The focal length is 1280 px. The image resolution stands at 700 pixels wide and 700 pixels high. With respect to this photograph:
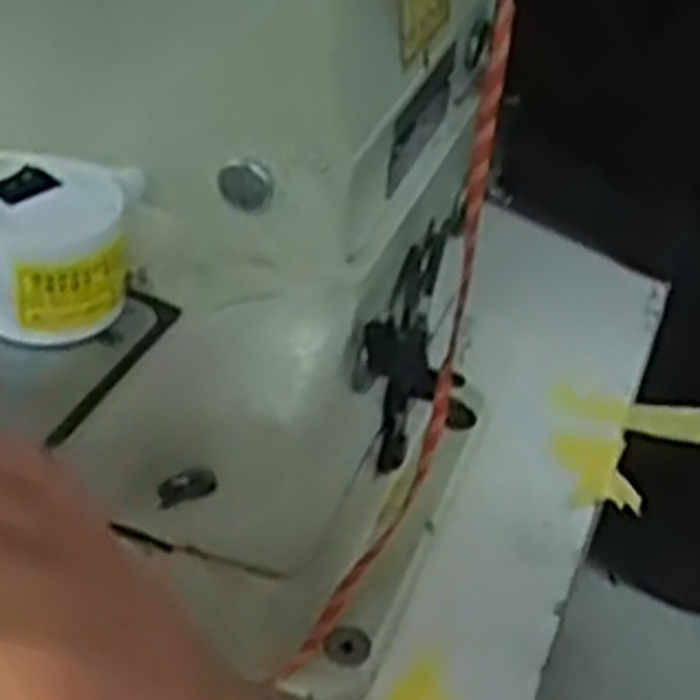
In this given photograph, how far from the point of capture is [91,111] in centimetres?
34.0

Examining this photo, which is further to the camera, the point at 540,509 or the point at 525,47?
the point at 525,47

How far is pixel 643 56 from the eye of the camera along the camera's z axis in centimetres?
52.0

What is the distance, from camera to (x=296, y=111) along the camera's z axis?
316 mm

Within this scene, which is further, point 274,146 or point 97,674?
point 274,146

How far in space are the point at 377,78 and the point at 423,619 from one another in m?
0.201

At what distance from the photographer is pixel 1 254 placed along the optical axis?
295mm

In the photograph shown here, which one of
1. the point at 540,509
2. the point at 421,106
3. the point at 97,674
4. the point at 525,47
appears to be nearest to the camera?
the point at 97,674

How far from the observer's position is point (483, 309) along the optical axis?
1.860ft

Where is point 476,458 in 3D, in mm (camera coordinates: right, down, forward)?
(49, 42, 496)

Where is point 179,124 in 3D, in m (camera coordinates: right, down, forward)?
(-0.044, -0.058, 0.332)

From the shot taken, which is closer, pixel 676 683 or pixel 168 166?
pixel 168 166

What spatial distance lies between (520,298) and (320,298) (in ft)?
0.842

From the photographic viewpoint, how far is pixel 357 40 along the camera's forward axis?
1.032 ft

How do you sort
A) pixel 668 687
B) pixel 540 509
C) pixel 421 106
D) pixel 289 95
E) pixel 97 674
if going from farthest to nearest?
1. pixel 668 687
2. pixel 540 509
3. pixel 421 106
4. pixel 289 95
5. pixel 97 674

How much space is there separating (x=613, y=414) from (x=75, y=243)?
0.302 meters

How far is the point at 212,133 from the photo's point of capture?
32.9 cm

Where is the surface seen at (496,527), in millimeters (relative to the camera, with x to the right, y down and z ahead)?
(54, 66, 474)

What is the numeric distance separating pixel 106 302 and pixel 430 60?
12.1 centimetres

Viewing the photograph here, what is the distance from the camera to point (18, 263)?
0.295 meters

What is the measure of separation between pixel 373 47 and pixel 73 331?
10.3cm

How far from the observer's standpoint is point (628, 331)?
0.583 meters

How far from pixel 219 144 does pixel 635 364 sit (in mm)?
291
